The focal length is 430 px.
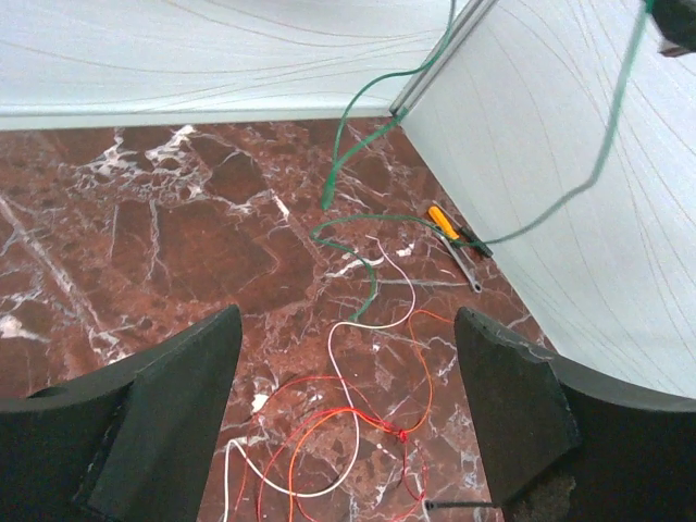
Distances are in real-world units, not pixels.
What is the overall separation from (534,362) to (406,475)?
442 mm

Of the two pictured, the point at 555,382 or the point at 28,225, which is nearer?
the point at 555,382

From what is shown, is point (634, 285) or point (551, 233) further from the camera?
point (551, 233)

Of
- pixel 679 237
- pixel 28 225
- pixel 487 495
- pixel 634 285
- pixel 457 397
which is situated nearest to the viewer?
pixel 28 225

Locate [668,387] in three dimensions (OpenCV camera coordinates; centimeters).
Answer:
(52.7, 20.7, 69.5)

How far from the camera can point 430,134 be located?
0.874 m

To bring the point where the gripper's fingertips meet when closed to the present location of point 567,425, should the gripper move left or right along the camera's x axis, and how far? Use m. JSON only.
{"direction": "right", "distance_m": 0.043}

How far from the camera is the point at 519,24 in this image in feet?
2.336

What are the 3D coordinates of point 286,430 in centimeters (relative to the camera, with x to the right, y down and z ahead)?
(-6.4, 17.2, 43.5)

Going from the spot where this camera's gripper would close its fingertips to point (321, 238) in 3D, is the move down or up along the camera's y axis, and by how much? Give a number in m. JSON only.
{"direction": "up", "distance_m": 0.051}

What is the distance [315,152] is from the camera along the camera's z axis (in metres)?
0.686

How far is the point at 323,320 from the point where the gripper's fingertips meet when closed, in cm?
38.2

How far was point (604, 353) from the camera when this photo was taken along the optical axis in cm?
75.3

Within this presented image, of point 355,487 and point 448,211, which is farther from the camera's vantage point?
point 448,211

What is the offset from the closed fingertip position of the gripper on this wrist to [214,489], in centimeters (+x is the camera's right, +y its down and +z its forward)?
(-11.4, 18.5, 22.6)

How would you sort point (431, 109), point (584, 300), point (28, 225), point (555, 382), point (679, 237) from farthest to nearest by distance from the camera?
point (431, 109) → point (584, 300) → point (679, 237) → point (28, 225) → point (555, 382)

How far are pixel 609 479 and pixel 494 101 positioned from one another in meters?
0.815

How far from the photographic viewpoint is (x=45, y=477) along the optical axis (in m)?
0.057

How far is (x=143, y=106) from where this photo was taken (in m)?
0.546

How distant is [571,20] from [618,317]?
489mm

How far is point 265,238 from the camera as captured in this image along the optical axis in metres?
0.547

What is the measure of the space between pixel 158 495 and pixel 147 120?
22.16 inches

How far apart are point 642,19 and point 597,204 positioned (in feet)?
0.884

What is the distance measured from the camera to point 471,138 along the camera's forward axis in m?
0.824

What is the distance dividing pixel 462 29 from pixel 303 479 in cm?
76.3

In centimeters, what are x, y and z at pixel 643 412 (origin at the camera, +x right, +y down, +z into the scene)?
(3.8, 1.9, 5.4)

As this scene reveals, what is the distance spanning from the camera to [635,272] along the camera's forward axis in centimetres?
68.2
